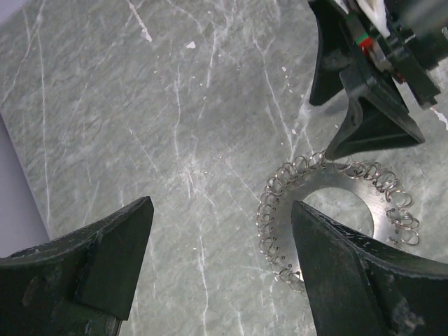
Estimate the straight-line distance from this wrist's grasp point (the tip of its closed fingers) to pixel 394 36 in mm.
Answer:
141

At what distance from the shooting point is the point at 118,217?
0.357 ft

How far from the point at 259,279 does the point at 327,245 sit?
0.819ft

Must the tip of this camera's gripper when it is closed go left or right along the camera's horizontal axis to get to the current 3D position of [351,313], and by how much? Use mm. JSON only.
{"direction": "right", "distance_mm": 34}

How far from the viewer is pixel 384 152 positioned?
0.305 meters

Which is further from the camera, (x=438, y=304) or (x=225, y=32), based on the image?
(x=225, y=32)

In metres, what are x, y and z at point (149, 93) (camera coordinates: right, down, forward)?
(-0.106, -0.108, 0.391)

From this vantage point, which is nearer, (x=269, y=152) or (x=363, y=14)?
(x=363, y=14)

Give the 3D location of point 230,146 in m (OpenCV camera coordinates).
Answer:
(0.009, -0.030, 0.351)

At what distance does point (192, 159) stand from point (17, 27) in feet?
1.358

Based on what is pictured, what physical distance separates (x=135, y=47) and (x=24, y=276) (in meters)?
0.418

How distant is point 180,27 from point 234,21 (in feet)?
0.261

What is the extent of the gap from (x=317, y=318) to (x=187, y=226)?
0.261 metres

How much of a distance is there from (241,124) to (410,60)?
0.208m

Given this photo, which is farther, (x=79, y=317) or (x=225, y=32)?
(x=225, y=32)

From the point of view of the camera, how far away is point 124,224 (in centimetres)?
10.8

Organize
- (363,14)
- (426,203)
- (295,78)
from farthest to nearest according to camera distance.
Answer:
1. (295,78)
2. (426,203)
3. (363,14)

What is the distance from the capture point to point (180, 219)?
35.5 cm

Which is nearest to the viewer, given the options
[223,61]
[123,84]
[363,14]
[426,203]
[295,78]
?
[363,14]

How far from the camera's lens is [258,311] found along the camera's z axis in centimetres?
31.6

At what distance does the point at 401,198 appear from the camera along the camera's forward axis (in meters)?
0.295

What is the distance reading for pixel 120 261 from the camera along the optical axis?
10.3 cm

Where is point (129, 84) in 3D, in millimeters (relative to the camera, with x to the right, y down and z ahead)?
(-139, -125, 402)

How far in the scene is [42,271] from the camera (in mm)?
60

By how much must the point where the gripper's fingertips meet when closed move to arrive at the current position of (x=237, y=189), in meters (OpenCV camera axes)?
(0.016, 0.006, 0.192)

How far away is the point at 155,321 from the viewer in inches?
13.59

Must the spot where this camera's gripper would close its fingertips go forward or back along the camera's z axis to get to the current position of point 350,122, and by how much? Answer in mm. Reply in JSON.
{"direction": "forward", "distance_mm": 73}
